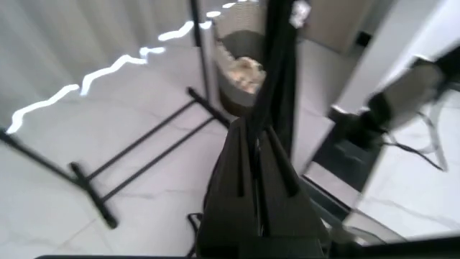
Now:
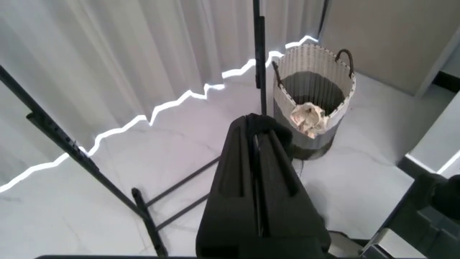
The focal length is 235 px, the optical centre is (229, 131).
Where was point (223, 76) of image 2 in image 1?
[162, 39]
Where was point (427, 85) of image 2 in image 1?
[350, 42]
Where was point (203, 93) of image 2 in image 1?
[140, 57]
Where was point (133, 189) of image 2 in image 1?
[71, 163]
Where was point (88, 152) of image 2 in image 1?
[7, 130]
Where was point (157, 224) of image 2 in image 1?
[102, 195]
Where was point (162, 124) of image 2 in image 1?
[98, 93]
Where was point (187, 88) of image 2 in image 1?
[122, 53]
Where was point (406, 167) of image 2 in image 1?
[333, 117]
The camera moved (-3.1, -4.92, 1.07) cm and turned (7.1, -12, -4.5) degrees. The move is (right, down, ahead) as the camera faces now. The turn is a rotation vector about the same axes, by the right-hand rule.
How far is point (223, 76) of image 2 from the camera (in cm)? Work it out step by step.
Match in image 1: (162, 39)
Lens distortion: small
With the camera's turn undone = (162, 39) rotated by (-7.1, 12, 4.5) degrees = (220, 71)
Shift in y = 71 − 76 = -5 px, too small to triangulate
Estimated depth ≈ 180.5 cm
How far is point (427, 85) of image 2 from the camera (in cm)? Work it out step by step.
Match in image 1: (350, 42)
Lens distortion: small
With the camera's turn undone = (350, 42) rotated by (-7.1, 12, 4.5) degrees = (421, 76)
Shift in y = 76 − 85 = -9 px, too small to triangulate
Estimated depth ≈ 142.5 cm
